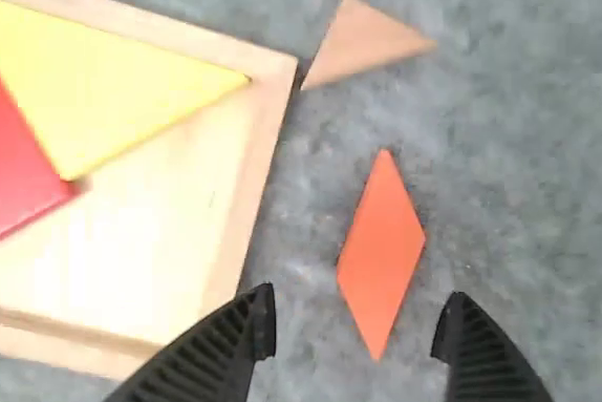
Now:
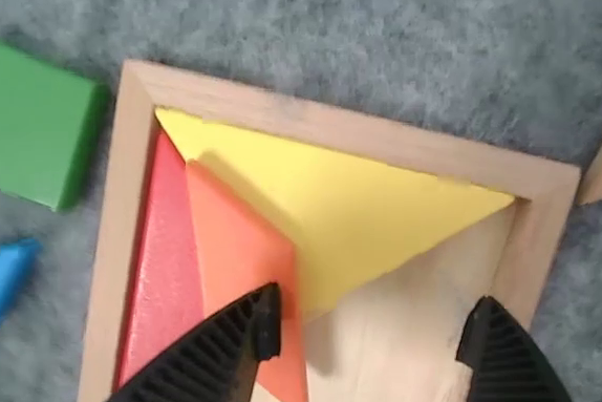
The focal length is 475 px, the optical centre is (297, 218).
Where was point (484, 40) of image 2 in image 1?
out of view
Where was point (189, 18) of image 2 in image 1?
out of view
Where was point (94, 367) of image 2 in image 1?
out of view
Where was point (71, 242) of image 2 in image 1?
out of view
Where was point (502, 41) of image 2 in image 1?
out of view
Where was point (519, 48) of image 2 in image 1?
out of view
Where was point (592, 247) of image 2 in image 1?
[323, 132]
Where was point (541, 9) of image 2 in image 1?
out of view
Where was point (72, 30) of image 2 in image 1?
out of view
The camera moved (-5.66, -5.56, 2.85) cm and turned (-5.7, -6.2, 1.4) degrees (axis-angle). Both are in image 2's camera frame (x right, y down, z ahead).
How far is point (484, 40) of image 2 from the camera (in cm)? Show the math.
In image 1: out of view, so can't triangulate
Estimated depth ≈ 12.4 cm
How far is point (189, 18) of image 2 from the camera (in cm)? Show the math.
In image 1: out of view, so can't triangulate
Estimated depth ≈ 12.6 cm
